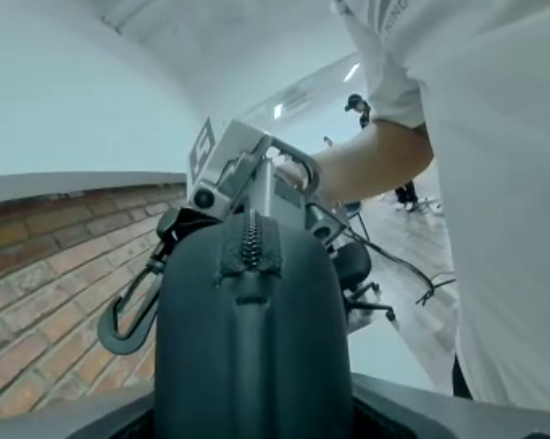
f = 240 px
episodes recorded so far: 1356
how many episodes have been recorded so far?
1356 episodes have been recorded so far.

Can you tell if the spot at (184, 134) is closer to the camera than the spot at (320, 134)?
Yes

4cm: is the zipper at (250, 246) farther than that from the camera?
Yes

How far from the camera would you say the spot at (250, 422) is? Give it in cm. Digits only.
5.4

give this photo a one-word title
workshop

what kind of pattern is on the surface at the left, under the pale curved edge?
it has a brick pattern in tan and brownish tones.

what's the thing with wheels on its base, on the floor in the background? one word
chair

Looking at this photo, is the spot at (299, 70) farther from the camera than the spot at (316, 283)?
Yes

